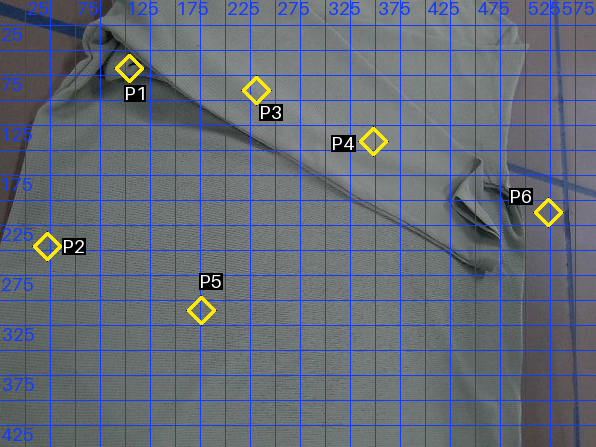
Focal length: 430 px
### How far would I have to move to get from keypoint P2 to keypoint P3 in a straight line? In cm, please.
21.7 centimeters

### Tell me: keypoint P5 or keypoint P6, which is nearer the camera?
keypoint P5

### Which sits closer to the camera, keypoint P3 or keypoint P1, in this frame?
keypoint P1

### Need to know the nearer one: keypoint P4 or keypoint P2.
keypoint P2

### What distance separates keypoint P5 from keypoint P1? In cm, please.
20.0 centimeters

